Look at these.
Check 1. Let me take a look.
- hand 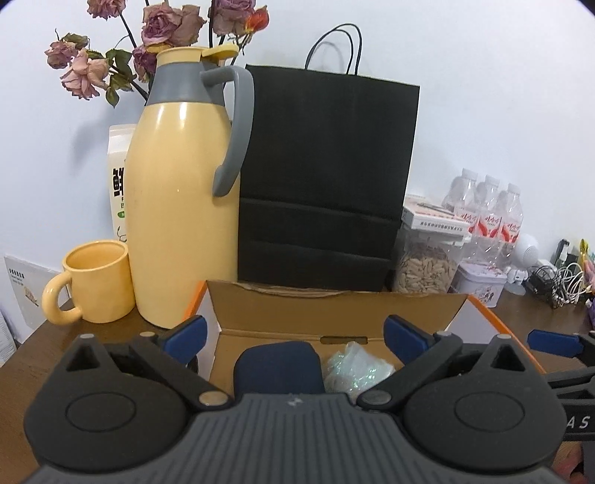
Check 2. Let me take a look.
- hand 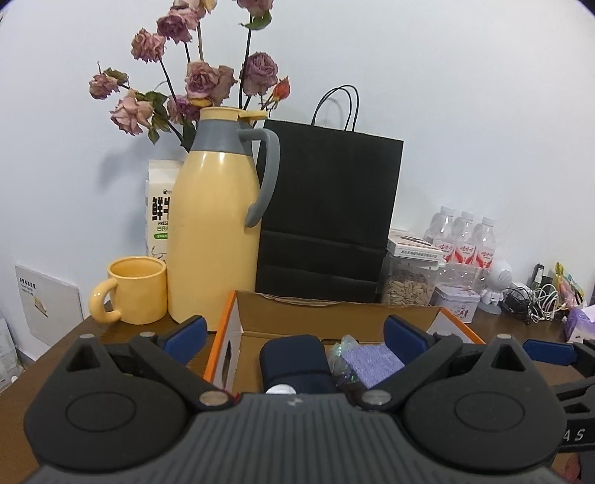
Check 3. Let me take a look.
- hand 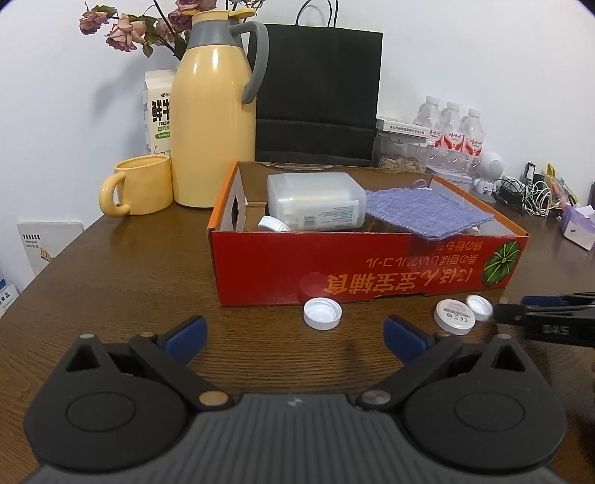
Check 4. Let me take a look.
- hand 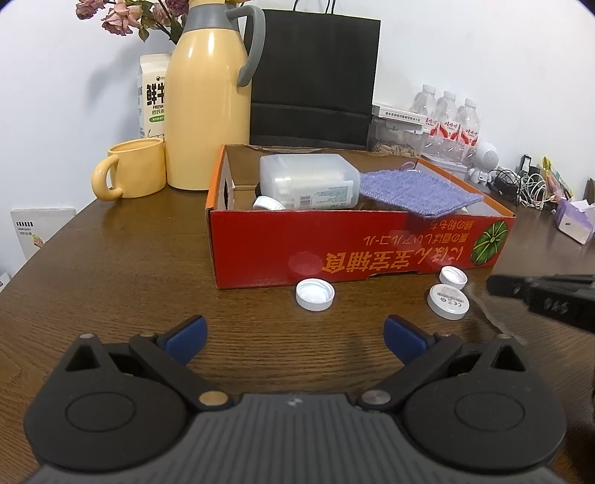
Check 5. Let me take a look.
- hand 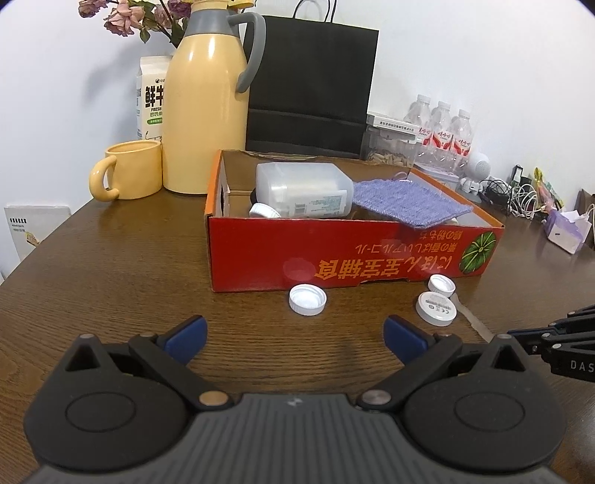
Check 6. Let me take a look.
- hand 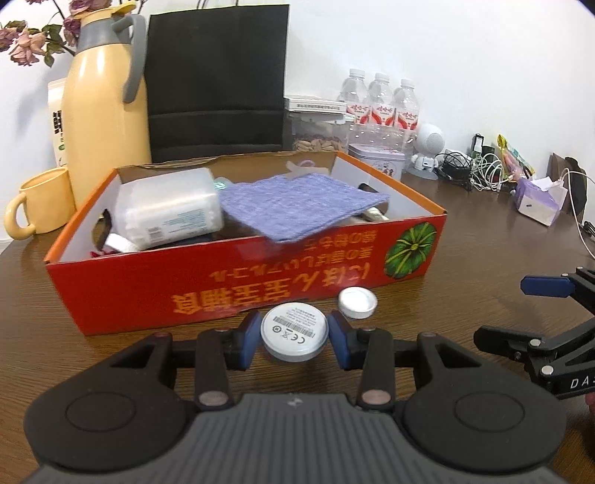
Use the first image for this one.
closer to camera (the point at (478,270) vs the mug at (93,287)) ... the mug at (93,287)
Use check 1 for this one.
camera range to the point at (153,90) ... 23.0 centimetres
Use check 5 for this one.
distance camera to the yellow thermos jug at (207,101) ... 33.5 centimetres
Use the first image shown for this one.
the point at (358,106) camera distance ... 34.1 centimetres
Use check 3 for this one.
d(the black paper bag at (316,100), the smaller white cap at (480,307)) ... 43.8 centimetres
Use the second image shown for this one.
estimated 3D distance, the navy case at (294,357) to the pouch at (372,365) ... 8.1 centimetres
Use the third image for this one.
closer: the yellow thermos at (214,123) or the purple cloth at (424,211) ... the purple cloth
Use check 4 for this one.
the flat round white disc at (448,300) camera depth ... 21.3 centimetres
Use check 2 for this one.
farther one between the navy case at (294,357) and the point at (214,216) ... the point at (214,216)
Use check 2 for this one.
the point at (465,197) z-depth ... 57.5 centimetres
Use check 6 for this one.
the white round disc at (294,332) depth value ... 13.4 centimetres
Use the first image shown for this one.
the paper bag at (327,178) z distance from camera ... 38.2 centimetres
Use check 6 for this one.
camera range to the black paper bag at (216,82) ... 39.9 centimetres
